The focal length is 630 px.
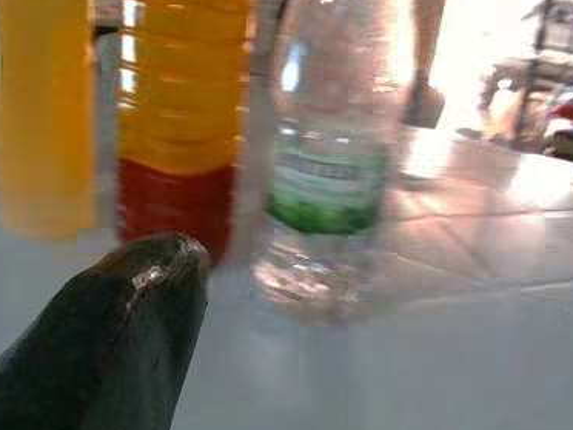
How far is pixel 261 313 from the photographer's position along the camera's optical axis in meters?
0.314

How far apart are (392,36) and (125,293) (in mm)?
220

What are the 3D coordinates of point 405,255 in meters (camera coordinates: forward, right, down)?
(0.398, 0.077, 0.026)

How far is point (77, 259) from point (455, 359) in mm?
206

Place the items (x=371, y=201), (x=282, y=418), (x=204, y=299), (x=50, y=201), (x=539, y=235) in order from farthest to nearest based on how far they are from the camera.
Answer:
(x=539, y=235) > (x=50, y=201) > (x=371, y=201) > (x=282, y=418) > (x=204, y=299)

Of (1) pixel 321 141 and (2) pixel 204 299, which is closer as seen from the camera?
(2) pixel 204 299

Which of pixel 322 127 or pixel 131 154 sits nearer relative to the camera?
pixel 322 127

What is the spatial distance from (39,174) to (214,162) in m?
0.106

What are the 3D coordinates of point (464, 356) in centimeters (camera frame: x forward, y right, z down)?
(29.3, 8.6, 6.9)

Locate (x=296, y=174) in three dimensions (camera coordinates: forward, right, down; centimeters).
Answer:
(28.8, 0.5, -1.8)

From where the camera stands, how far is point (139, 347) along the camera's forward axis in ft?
0.240

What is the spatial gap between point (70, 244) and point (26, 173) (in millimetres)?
45

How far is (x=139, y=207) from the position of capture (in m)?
0.334

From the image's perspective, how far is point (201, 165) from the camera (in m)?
0.318

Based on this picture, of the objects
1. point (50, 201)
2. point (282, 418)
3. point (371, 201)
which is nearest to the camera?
point (282, 418)

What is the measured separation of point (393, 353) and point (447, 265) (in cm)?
11.5

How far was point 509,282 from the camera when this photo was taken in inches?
14.78

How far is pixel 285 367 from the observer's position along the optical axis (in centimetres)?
27.4

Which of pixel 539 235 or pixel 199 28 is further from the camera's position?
pixel 539 235

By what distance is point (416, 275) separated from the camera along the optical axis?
0.373 meters

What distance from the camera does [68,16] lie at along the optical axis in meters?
0.331

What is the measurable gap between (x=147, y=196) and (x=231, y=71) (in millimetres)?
78

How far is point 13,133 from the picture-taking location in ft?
1.151
